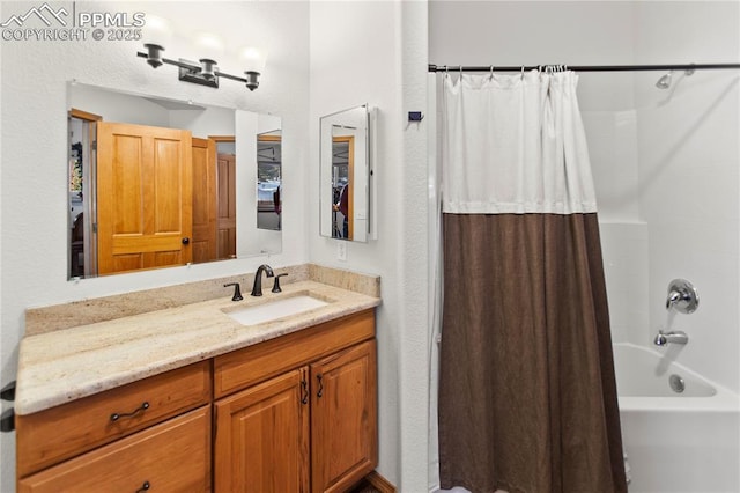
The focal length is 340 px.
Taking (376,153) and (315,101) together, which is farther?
(315,101)

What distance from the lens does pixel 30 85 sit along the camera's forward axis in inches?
47.9

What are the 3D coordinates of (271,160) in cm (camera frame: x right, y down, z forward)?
(-55, -48, 192)

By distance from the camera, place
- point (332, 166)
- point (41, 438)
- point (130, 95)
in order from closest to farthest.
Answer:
point (41, 438) < point (130, 95) < point (332, 166)

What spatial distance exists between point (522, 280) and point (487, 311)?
0.21 m

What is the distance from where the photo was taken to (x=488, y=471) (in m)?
1.60

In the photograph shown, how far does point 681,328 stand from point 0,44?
3236 millimetres

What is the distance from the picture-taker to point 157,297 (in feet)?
4.94

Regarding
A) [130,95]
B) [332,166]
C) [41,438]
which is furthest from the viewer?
[332,166]

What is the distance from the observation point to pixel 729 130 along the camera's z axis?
1.62 meters

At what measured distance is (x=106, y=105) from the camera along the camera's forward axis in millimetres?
1390

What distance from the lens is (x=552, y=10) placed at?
2.11 metres

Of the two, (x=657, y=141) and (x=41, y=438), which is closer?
(x=41, y=438)

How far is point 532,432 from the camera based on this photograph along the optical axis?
1553 millimetres

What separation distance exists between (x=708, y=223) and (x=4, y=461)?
309 cm

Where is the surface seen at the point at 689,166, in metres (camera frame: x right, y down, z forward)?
(1.70, -0.43, 1.82)

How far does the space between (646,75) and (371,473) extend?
2.76 meters

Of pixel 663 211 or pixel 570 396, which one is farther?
pixel 663 211

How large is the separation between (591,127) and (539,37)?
0.65m

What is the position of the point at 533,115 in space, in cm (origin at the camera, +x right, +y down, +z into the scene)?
(75, -60, 158)

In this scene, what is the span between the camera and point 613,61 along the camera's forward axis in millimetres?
2174

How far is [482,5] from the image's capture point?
6.91 ft

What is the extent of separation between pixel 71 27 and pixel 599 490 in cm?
284
